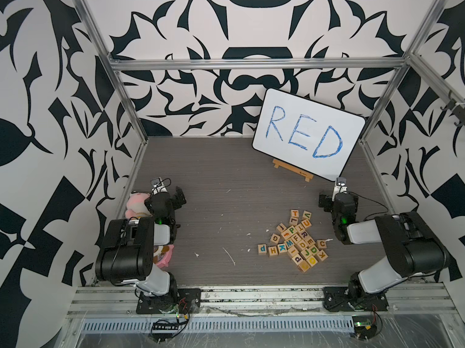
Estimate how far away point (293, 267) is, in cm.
82.0
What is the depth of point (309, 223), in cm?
89.9
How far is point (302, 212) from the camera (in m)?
0.93
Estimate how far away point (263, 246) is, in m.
0.84
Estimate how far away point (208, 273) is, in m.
0.81
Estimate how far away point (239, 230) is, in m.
0.91
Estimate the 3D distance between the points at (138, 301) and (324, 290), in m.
0.61
